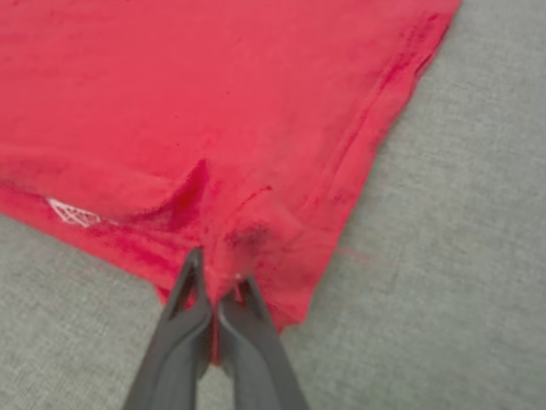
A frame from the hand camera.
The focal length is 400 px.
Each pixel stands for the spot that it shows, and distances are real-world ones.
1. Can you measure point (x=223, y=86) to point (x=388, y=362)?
14.0 cm
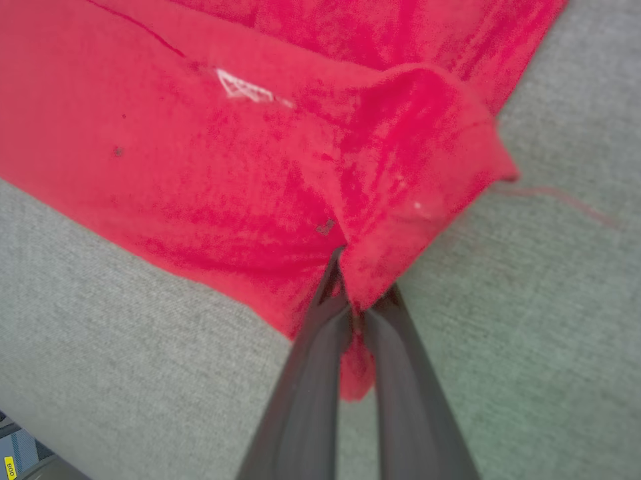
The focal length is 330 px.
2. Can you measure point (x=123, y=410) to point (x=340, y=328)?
11.7 cm
